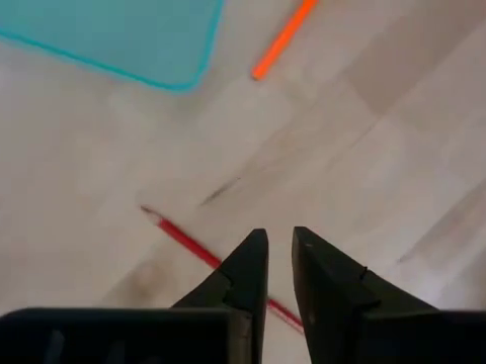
Would the red pencil seen at <171, 229> have to move rightward in the image to sit directly above or below the orange pencil seen at <259, 72>?
=> yes
To avoid crossing, the arm entering from the image's left edge should take which object, the red pencil seen at <171, 229> or the orange pencil seen at <259, 72>?
=> the red pencil
Would a small pan to the right move the teal tray seen at <142, 39> closer to the edge of the picture?
=> yes
If the teal tray seen at <142, 39> were pushed sideways toward the image's nearest edge, would it go left or right?
=> left
